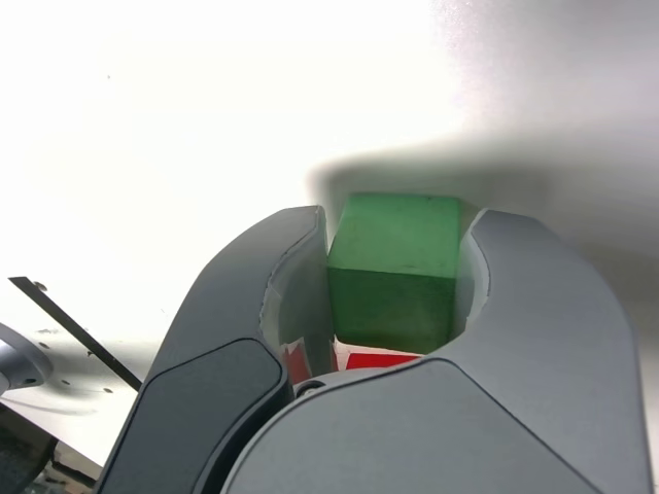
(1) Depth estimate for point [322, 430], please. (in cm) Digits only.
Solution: 5.5
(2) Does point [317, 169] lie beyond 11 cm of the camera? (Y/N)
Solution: Y.
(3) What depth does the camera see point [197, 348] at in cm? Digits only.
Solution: 7.4
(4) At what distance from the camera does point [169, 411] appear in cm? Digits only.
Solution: 6.5
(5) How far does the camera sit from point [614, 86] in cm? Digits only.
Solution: 10.6
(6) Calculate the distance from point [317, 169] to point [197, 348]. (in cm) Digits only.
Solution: 9.0
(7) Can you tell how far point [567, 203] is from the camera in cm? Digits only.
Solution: 13.2
